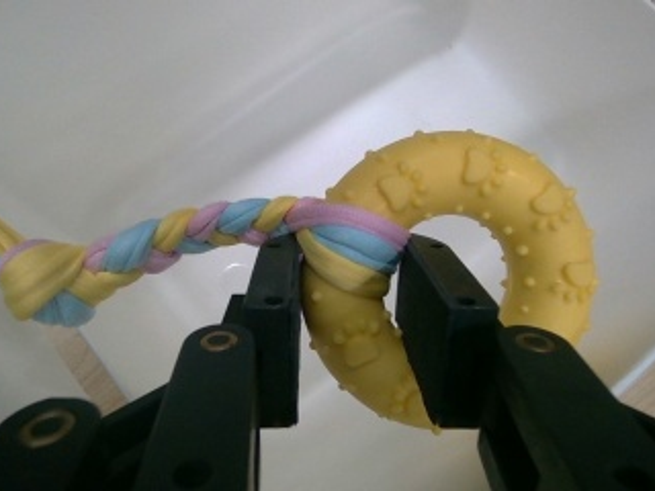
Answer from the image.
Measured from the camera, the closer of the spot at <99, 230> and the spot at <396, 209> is the spot at <396, 209>.
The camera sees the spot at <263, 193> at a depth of 242 millimetres.
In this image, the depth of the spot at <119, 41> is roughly 163 millimetres.
